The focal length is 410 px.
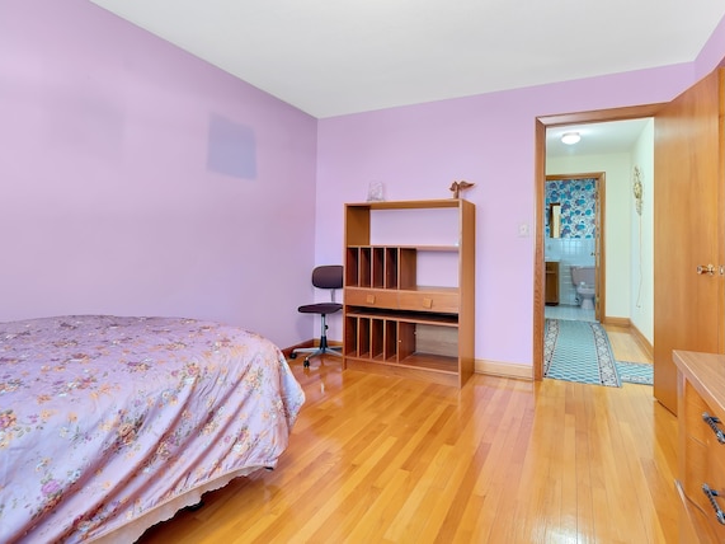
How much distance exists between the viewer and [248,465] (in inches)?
61.4

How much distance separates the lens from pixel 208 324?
1850 mm

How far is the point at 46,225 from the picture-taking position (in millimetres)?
2042

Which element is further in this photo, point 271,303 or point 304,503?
point 271,303

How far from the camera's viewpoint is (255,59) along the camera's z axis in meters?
2.83

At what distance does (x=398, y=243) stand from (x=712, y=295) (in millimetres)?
2206

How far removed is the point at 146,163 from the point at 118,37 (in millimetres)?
701

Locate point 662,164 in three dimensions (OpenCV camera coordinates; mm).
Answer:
(1989, -713, 2693)

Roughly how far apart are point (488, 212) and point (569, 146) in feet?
8.21

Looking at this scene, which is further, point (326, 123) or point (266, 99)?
point (326, 123)

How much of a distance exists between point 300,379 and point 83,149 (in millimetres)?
2082

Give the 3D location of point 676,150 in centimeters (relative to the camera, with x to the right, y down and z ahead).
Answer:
(192, -74, 249)

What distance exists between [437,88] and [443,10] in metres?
1.07

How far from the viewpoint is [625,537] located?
1445 millimetres

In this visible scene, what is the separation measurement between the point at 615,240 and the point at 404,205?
3.74m

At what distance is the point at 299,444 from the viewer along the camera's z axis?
2.12 meters

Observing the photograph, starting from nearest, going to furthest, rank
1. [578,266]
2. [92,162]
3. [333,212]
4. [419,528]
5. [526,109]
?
[419,528], [92,162], [526,109], [333,212], [578,266]

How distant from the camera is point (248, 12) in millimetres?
2245

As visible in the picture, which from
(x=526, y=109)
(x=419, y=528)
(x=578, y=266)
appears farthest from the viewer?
(x=578, y=266)

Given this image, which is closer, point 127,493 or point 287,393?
point 127,493

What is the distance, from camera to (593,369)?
3476mm

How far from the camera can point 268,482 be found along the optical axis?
1.79 m

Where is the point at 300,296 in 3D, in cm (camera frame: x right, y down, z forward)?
(-60, 24, 392)
